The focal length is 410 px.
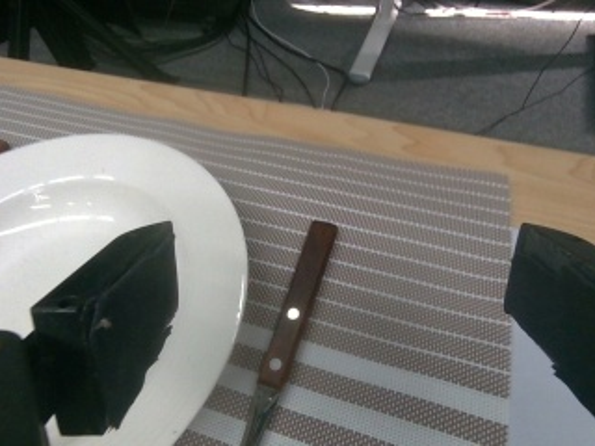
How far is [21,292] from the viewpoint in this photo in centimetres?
22.7

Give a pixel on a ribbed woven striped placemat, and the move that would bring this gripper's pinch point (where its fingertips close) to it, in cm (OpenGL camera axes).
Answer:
(409, 279), offset (5.3, -2.5, -11.4)

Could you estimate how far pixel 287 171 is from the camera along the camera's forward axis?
0.28 m

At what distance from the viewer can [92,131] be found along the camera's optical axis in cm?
31.9

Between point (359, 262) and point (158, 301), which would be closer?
point (158, 301)

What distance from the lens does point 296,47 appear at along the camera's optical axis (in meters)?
1.47

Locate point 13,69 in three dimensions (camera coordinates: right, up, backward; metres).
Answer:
(-0.280, 0.151, -0.397)

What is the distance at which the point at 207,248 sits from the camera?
0.21 m

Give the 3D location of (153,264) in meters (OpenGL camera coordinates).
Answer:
(-0.028, -0.008, -0.078)

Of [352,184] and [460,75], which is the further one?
[460,75]

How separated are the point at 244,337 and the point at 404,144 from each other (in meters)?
0.19

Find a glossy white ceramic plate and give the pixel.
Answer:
(47, 231)

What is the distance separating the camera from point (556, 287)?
0.08 meters

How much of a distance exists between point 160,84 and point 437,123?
1.01 m

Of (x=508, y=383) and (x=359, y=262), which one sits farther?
(x=359, y=262)

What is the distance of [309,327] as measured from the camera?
8.40 inches

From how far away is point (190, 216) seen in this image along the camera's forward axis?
0.730 ft

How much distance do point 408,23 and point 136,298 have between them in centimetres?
167.9

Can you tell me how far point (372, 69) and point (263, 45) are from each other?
43.0 cm

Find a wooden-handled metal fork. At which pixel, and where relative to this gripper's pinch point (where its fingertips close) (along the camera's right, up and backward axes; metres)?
(292,316), offset (-0.012, -0.042, -0.096)
